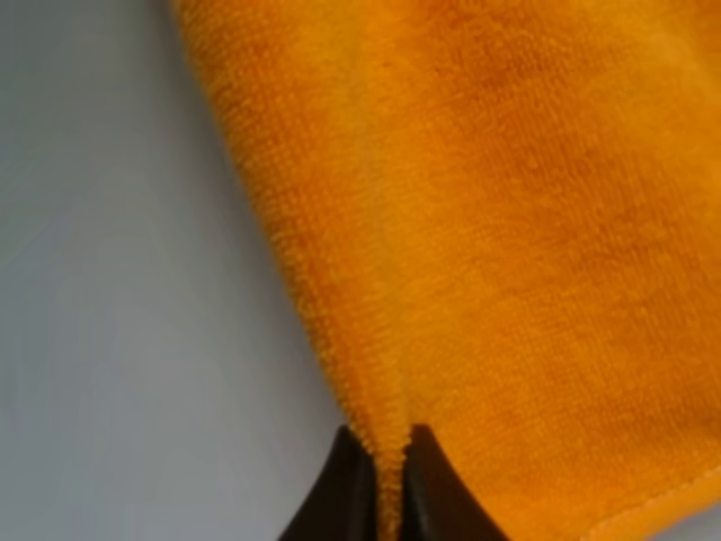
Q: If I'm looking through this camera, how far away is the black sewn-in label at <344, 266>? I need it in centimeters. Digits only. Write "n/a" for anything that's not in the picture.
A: n/a
